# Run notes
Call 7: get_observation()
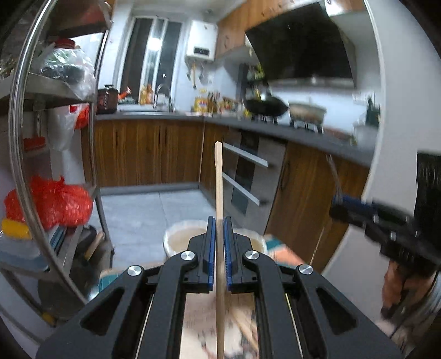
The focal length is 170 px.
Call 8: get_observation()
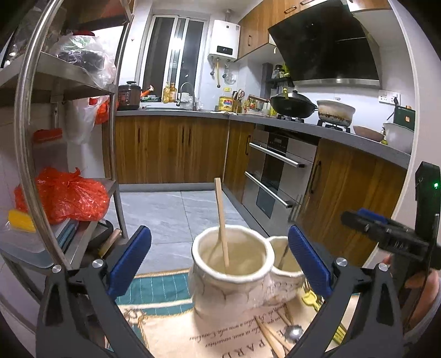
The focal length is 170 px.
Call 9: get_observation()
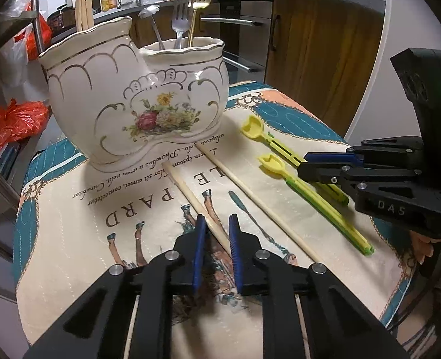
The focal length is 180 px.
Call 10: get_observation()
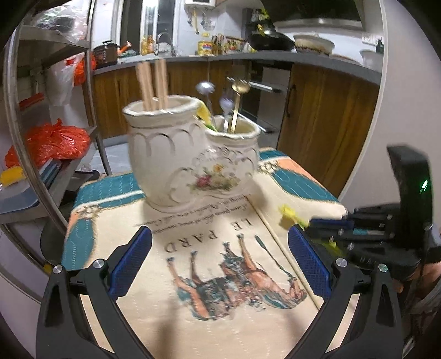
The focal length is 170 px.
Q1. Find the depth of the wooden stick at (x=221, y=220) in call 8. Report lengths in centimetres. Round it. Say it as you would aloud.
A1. Nineteen centimetres.

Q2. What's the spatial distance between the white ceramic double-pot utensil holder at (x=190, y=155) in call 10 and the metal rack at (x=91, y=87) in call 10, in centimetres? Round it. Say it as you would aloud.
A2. Seventy-six centimetres.

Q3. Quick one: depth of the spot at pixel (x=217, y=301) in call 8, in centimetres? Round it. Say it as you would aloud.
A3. Thirteen centimetres.

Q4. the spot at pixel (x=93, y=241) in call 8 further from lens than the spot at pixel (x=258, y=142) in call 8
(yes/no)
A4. No.

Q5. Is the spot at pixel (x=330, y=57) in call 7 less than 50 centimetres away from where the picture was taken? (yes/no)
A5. No.

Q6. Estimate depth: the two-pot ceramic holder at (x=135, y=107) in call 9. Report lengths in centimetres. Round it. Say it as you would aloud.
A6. Twelve centimetres.

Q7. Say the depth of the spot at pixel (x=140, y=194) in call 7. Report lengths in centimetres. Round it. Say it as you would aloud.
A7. One hundred fifty-six centimetres.

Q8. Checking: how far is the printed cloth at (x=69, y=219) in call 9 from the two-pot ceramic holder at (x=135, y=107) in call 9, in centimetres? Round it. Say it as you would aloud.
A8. Twelve centimetres.

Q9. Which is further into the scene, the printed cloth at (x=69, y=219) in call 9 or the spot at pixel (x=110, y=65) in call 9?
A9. The printed cloth at (x=69, y=219) in call 9.

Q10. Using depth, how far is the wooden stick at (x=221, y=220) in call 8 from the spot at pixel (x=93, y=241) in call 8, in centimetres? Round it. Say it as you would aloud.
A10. Seventy centimetres.

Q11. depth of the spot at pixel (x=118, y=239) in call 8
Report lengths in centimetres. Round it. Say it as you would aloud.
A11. Seventy-seven centimetres.

